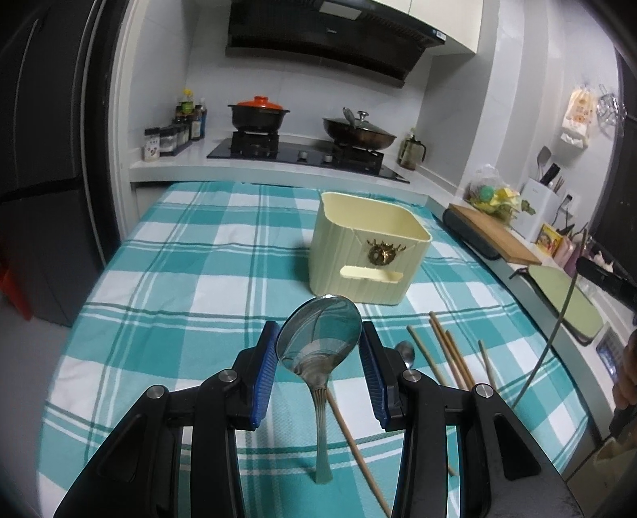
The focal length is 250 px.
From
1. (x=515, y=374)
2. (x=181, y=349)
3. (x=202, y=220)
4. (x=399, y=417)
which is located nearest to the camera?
(x=399, y=417)

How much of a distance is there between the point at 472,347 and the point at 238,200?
60.4 cm

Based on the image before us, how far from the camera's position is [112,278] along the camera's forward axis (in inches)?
11.61

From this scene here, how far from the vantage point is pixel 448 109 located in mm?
934

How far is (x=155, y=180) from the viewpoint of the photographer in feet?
2.00

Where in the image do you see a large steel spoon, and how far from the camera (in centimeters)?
[319, 340], 10.6 centimeters

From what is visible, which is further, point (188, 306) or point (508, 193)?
point (508, 193)

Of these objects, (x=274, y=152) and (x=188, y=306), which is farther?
(x=274, y=152)

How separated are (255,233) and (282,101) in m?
0.91

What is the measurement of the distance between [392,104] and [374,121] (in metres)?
0.14

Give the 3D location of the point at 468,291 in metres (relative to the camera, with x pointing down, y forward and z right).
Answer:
(0.068, 0.461, 0.319)

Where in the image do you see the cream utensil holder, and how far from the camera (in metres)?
(369, 250), 0.321 metres

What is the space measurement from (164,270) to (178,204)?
0.26m

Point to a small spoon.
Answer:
[406, 352]

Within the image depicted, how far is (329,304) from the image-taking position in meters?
0.11

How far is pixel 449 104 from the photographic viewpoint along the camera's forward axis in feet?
3.02

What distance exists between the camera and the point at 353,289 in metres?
0.36

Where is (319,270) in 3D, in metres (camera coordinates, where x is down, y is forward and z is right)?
(0.016, 0.351, 0.001)

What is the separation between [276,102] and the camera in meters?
1.03

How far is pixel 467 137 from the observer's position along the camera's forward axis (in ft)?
2.78
